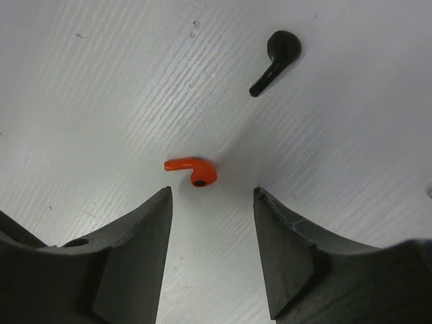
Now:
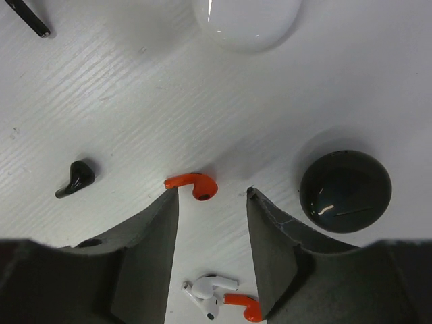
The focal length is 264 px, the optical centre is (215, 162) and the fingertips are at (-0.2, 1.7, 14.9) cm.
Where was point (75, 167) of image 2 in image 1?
[277, 41]
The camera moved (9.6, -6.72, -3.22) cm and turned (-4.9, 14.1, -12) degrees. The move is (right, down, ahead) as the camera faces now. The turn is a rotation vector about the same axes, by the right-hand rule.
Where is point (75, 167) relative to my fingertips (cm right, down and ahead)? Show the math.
In image 1: (277, 41)
Lens distortion: small
With the camera's turn undone = (277, 41) rotated by (4.9, -14.1, 12) degrees = (239, 27)
Parallax in x = 239 − 75 = 164 px
Pixels from centre = 239 − 215 = 24 px
Depth = (focal length × move right − pixels from centre × move ahead) / parallax = (264 × 9.6 − 24 × (-3.22)) / 164 = (2534.4 − (-77.28)) / 164 = 2611.68 / 164 = 15.9 cm
Right of the camera = (x − centre x) × depth / focal length = (75 − 215) × 15.9 / 264 = -8.4 cm
Down from the camera = (y − centre y) × depth / focal length = (167 − 162) × 15.9 / 264 = 0.3 cm
From the fingertips = (right, down, depth) − fingertips = (-8.4, 0.3, 15.9) − (-0.2, 1.7, 14.9) = (-8.2, -1.4, 1.0) cm
Between the fingers? no
